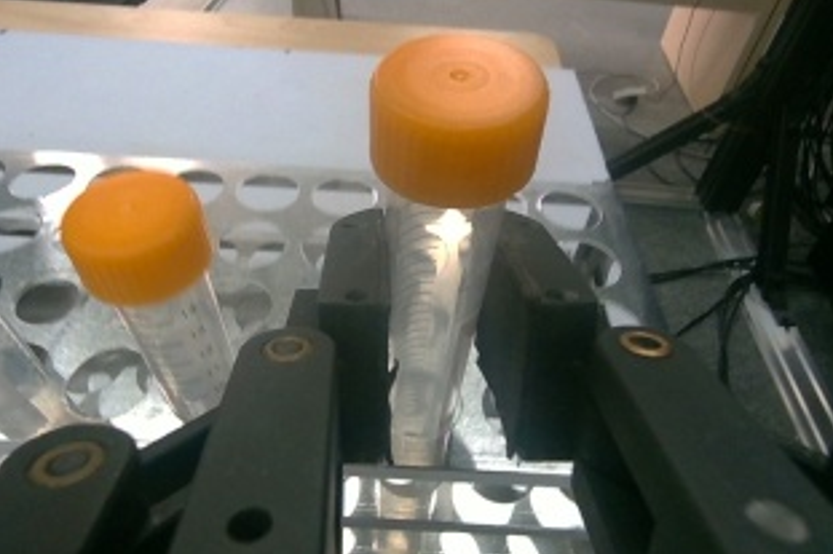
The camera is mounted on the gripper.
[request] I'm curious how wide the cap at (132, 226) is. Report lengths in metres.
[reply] roughly 0.020 m
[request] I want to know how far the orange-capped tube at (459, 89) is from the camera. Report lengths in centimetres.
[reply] roughly 6.1 cm
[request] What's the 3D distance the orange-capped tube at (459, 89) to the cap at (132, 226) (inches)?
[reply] roughly 2.1 in
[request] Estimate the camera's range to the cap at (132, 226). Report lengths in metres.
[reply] roughly 0.085 m
